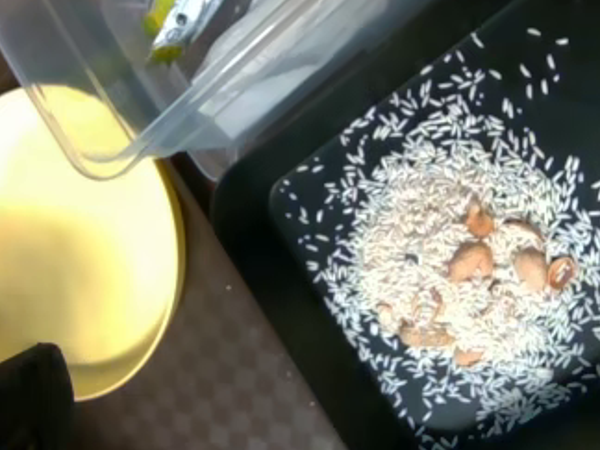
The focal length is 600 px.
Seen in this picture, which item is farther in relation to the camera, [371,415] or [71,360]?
[71,360]

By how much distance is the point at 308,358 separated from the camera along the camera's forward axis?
0.307 m

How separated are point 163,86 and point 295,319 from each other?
0.139 m

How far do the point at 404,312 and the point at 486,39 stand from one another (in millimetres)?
137

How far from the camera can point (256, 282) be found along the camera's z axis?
11.91 inches

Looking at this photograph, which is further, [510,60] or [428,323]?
[428,323]

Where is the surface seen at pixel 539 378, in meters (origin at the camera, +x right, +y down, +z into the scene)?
(0.112, 0.072, 0.275)

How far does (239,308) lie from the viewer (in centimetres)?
33.8

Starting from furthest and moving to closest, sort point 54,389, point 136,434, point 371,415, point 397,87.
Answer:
point 136,434, point 371,415, point 397,87, point 54,389

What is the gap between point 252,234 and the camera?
1.031 ft

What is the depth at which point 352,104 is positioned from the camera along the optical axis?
295 mm

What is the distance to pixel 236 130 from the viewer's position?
0.978 ft

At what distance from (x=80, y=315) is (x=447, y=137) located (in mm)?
250

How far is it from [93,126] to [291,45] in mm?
89

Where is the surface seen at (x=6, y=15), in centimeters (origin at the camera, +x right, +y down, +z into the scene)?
(-12.0, -8.6, 25.3)

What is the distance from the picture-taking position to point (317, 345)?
31.2 centimetres

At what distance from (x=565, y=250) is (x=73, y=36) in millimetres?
245

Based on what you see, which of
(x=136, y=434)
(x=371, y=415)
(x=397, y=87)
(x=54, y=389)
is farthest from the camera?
(x=136, y=434)

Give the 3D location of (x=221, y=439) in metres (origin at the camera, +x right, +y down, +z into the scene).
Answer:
(-0.043, 0.121, 0.355)

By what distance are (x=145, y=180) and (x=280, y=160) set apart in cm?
8.5

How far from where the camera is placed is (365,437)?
29.8 cm

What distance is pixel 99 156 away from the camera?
242 mm

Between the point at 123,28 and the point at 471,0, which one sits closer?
the point at 471,0
